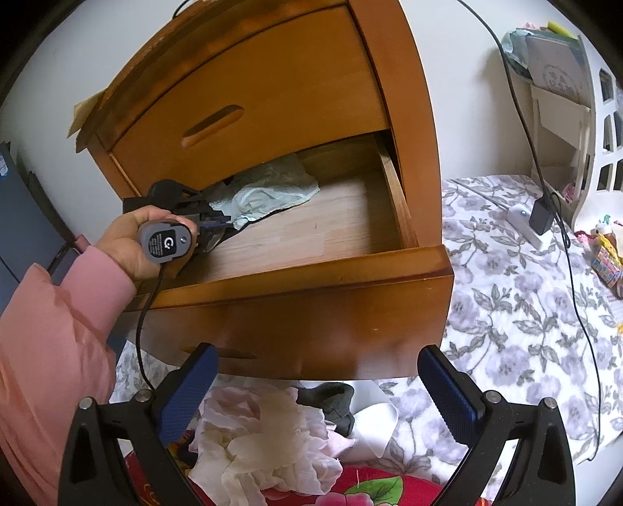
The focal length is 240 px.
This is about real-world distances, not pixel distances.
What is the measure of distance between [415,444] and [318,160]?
1.456ft

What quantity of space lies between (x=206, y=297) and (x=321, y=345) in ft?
0.258

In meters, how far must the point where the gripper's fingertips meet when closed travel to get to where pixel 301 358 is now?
0.056

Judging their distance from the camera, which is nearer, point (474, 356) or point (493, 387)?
point (493, 387)

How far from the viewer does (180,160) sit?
256mm

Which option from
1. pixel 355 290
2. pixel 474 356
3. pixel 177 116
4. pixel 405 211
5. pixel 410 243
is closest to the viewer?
pixel 355 290

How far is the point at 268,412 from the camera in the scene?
0.186 metres

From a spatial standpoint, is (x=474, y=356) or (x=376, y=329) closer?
(x=376, y=329)

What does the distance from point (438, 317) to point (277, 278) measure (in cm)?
8.7

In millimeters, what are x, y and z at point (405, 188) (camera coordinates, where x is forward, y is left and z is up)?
(251, -104, 99)

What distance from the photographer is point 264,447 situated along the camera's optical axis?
156 mm

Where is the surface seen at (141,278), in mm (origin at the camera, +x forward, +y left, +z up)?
(148, 134, -3)

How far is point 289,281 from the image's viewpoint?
0.117m

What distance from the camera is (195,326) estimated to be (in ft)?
0.527

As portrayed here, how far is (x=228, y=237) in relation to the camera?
14.66 inches

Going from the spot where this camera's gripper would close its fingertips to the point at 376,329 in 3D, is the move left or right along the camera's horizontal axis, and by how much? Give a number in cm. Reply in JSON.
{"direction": "right", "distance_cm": 3.3}

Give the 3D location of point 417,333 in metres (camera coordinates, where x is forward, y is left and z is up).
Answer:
(0.126, -0.059, -0.034)

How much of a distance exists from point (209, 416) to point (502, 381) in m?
0.370

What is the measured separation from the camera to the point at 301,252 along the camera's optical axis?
0.285 m

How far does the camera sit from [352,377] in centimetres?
20.1

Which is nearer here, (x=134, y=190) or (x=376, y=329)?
(x=376, y=329)

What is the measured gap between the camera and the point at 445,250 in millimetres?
95

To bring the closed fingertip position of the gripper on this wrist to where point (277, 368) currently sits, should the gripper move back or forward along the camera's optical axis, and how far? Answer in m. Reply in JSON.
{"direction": "forward", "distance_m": 0.078}

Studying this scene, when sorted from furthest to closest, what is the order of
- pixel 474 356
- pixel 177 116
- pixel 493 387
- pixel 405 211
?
pixel 474 356
pixel 493 387
pixel 177 116
pixel 405 211

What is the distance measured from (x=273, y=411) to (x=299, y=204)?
0.952 feet

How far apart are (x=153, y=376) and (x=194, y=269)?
0.357 m

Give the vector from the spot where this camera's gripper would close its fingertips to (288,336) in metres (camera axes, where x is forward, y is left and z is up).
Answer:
(0.019, 0.018, -0.003)
